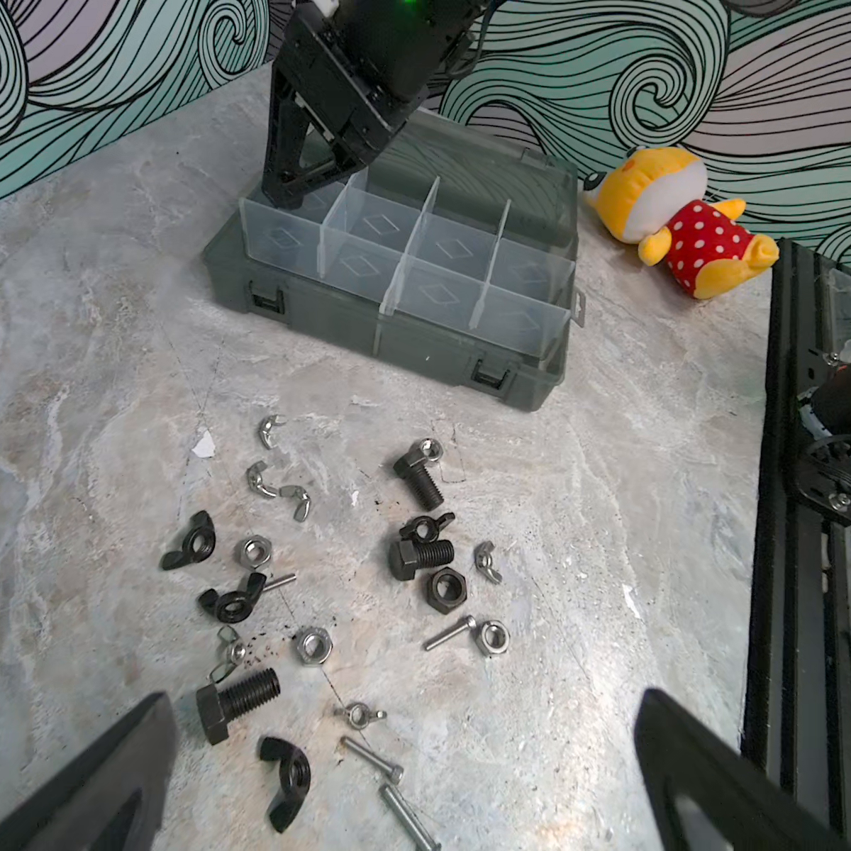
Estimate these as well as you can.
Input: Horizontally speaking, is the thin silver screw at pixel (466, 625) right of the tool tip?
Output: Yep.
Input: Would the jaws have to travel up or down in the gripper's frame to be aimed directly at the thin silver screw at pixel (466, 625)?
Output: Go down.
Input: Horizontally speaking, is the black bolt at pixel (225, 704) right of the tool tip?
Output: Nope.
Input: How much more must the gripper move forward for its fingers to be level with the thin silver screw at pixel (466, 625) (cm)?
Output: Around 15.7cm forward.
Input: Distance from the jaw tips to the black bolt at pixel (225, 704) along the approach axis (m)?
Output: Approx. 0.102m.
